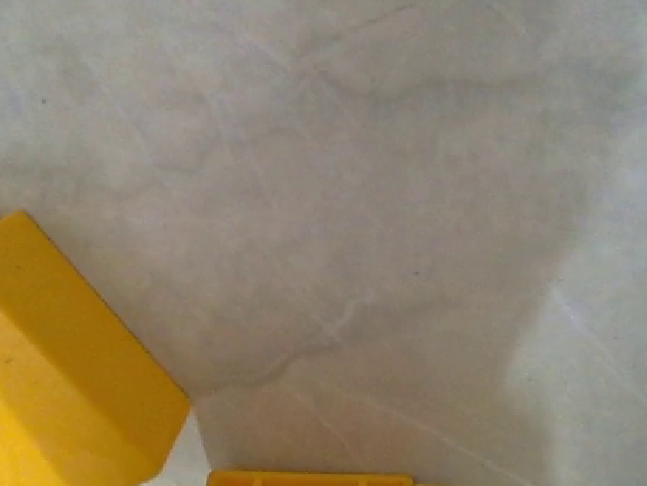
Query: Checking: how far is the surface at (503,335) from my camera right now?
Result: 8.0cm
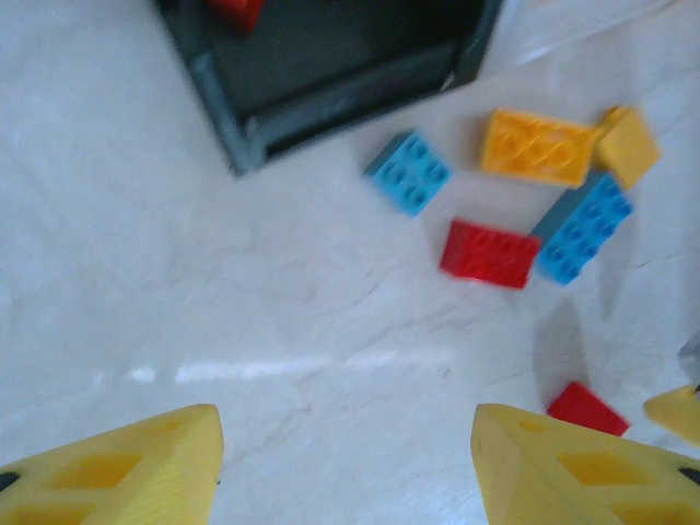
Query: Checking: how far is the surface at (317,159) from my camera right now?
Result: 21.9cm
